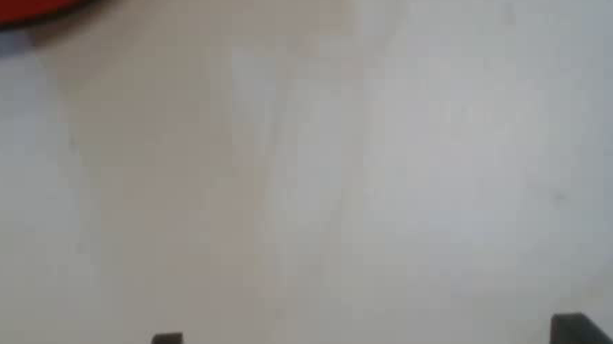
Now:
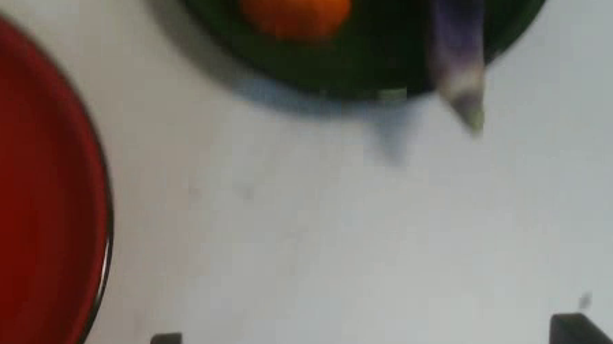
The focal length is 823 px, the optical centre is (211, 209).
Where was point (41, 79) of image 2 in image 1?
out of view
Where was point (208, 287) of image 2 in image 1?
out of view
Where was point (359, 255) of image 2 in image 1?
out of view
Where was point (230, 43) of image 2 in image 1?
out of view
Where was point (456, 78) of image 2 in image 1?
out of view
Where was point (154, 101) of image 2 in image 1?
out of view
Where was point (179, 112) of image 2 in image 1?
out of view
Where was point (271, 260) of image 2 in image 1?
out of view
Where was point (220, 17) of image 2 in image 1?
out of view
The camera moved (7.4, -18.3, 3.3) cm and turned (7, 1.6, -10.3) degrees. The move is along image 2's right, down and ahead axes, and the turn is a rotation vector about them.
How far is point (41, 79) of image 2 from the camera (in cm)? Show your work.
In image 1: out of view, so can't triangulate
Depth by eye ≈ 40.1 cm
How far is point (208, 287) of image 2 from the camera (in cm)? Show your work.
In image 1: out of view, so can't triangulate
Depth by eye ≈ 42.4 cm
